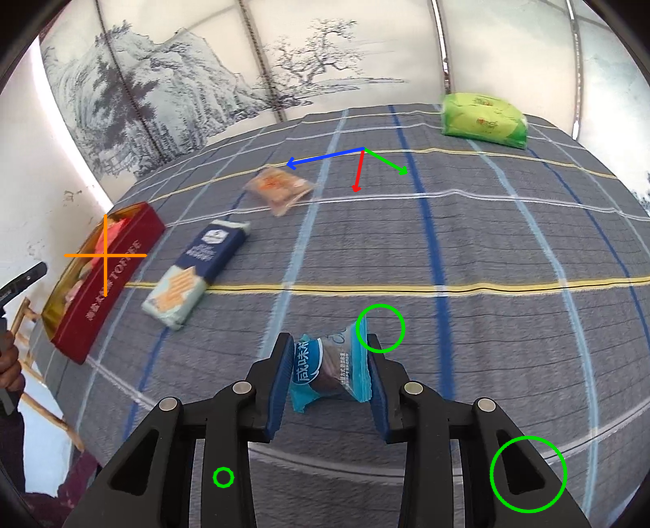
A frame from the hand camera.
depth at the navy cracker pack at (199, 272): 193 millimetres.
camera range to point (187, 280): 191 millimetres.
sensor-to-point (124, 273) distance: 243 millimetres.
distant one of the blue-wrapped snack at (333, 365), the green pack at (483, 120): The green pack.
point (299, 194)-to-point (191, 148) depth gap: 477 millimetres.
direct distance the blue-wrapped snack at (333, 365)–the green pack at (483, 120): 369 millimetres.
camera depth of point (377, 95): 545 millimetres.
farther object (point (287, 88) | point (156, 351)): Point (287, 88).
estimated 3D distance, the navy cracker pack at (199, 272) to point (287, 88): 656 millimetres.
